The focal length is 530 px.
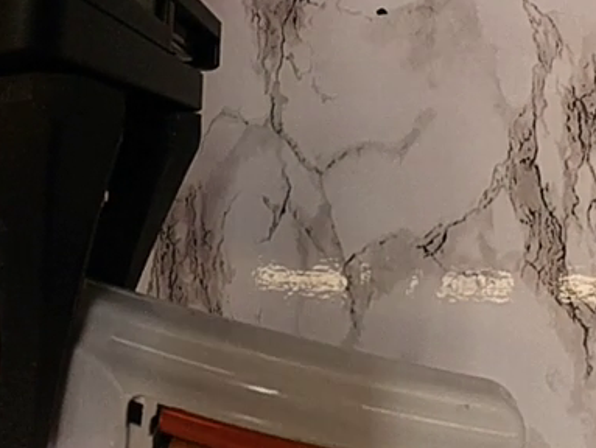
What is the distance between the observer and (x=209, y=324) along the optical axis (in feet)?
0.319

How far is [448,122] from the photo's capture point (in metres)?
0.205

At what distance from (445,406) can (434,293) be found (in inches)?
4.46

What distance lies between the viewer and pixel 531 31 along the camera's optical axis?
19.3 centimetres

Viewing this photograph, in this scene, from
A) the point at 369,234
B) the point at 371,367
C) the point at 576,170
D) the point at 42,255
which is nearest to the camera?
the point at 42,255

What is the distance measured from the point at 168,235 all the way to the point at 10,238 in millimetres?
190

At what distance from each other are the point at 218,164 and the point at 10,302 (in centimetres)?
18.1

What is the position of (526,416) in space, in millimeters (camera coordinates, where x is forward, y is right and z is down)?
(177, 86, 73)

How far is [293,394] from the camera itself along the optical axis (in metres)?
0.089

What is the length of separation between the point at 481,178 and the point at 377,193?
0.142 ft

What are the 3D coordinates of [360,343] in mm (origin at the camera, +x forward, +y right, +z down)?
(210, 25, 49)

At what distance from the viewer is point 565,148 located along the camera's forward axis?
0.601ft

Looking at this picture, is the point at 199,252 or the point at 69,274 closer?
the point at 69,274

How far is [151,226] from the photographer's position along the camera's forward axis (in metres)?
0.112

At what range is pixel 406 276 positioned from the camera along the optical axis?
20.5cm

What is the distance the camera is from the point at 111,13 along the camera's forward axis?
71 mm

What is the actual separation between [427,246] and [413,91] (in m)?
0.066

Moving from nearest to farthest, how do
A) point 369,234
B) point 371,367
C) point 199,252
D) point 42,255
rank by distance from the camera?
point 42,255 → point 371,367 → point 369,234 → point 199,252

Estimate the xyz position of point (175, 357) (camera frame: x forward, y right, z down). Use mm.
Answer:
(91, -22, 24)

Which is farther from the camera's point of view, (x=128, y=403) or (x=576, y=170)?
(x=576, y=170)

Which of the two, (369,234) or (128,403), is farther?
(369,234)

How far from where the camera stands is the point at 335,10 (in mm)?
234

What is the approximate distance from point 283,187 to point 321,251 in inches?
1.35
